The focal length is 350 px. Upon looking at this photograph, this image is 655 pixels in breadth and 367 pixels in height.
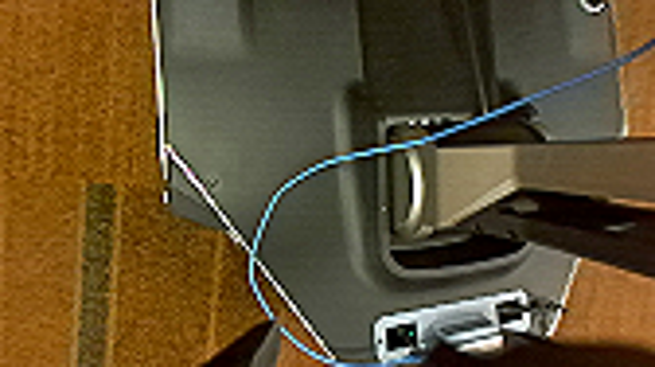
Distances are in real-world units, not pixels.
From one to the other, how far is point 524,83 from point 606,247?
342 mm

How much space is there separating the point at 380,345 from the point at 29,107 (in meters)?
0.665

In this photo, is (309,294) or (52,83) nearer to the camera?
(309,294)

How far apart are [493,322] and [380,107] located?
0.314 m

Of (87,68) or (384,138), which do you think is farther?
(87,68)

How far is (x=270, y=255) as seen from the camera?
0.385m

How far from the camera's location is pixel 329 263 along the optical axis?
39.8 cm

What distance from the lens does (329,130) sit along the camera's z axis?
1.334 ft

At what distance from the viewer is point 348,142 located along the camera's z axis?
0.409 metres

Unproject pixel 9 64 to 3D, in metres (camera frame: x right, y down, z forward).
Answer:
(-0.518, -0.195, 0.575)

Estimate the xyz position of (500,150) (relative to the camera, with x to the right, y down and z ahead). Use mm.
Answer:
(131, -25, 267)

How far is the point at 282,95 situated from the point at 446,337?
0.344 m

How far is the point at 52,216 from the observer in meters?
0.612

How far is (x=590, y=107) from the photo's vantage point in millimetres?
518

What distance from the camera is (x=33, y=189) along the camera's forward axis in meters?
0.600

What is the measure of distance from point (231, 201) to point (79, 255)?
0.432m

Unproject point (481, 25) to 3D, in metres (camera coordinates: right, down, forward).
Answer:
(0.211, -0.217, 0.483)

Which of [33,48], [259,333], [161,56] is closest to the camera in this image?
[259,333]

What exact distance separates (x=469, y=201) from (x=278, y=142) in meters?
0.208

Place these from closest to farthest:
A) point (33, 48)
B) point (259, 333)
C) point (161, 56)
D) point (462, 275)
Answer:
1. point (259, 333)
2. point (161, 56)
3. point (462, 275)
4. point (33, 48)

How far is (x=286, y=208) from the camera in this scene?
1.278 feet

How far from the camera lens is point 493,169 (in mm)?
275

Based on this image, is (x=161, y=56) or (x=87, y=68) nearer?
(x=161, y=56)
